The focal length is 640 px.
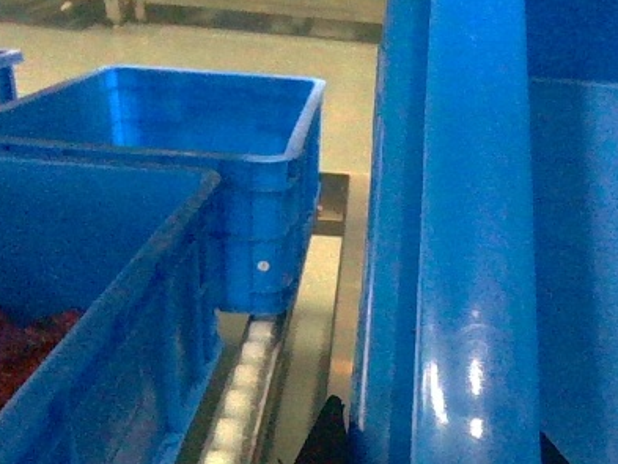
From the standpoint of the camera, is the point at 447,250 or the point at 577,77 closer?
the point at 447,250

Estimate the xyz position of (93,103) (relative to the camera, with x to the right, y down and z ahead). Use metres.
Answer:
(-0.289, -0.173, 0.910)

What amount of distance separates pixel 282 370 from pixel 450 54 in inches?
21.40

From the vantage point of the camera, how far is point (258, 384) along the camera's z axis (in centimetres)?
55.7

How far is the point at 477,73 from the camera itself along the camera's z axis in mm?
92

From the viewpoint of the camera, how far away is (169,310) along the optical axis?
1.420ft

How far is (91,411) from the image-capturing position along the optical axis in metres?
0.319

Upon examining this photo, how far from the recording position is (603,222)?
0.848 ft

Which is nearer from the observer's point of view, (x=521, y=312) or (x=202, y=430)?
(x=521, y=312)

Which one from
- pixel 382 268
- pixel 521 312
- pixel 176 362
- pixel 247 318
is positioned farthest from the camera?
pixel 247 318

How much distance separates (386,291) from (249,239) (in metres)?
0.504

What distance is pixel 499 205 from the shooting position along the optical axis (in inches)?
3.21

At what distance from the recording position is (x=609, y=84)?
291 millimetres

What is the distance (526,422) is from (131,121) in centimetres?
97.7

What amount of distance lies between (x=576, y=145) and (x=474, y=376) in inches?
9.17

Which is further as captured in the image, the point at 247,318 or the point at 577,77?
the point at 247,318

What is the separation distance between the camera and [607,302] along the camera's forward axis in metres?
0.242

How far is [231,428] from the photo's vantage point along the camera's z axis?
1.632 ft

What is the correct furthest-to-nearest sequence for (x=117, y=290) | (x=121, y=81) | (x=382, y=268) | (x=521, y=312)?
(x=121, y=81) → (x=117, y=290) → (x=382, y=268) → (x=521, y=312)

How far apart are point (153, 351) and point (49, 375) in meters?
0.133

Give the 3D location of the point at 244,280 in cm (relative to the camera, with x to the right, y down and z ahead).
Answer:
(-6.0, 4.7, 61.8)

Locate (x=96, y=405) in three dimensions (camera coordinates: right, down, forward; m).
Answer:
(-0.105, 0.086, 0.323)

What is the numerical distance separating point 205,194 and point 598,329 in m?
0.324
